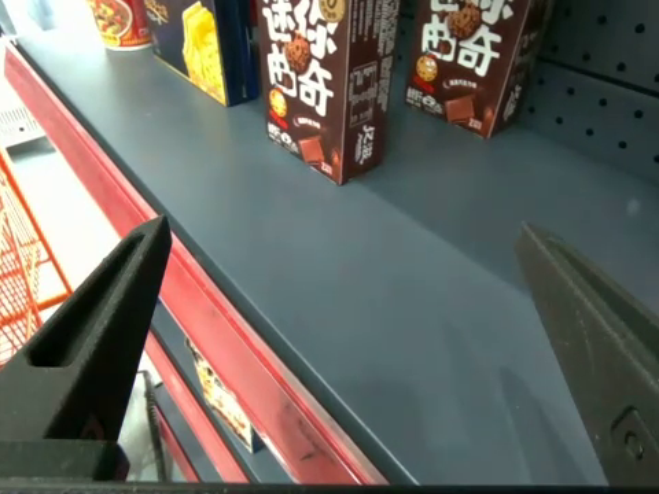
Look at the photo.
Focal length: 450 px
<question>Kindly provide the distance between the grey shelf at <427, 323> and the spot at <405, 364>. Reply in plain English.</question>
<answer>Around 0.031 meters.</answer>
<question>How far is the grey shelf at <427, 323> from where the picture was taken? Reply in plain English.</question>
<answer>It's roughly 0.262 meters from the lens.</answer>
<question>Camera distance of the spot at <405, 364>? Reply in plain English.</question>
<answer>I'd estimate 0.243 meters.</answer>
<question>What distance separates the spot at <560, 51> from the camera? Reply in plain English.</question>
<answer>0.364 meters from the camera.</answer>
